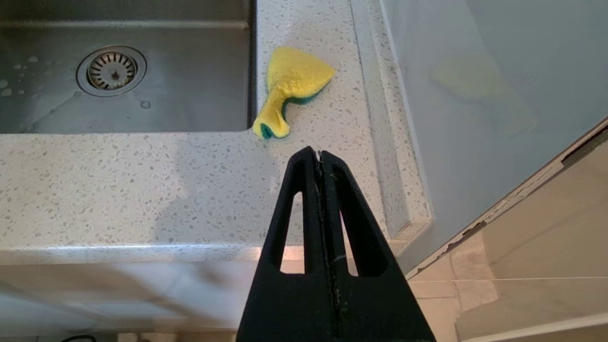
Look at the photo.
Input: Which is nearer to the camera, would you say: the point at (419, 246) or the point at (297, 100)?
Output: point at (419, 246)
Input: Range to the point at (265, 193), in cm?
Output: 29.1
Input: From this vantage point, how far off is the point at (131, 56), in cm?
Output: 62.1
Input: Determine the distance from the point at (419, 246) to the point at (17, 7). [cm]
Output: 73.4
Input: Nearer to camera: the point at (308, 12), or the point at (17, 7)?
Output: point at (308, 12)
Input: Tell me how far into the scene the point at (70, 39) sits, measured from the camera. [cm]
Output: 62.5
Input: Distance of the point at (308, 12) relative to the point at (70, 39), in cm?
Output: 47.5
